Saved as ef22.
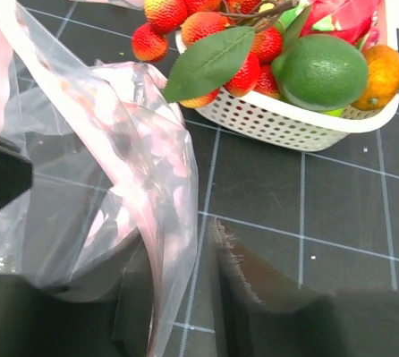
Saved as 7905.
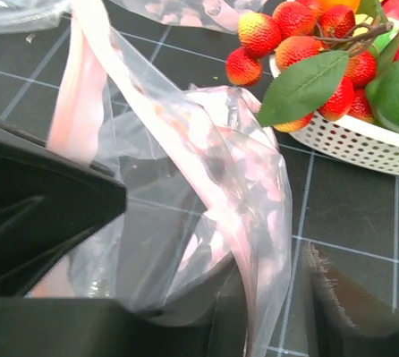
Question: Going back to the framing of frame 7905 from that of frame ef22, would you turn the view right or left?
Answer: left

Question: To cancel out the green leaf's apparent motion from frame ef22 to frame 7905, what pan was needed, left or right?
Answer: right

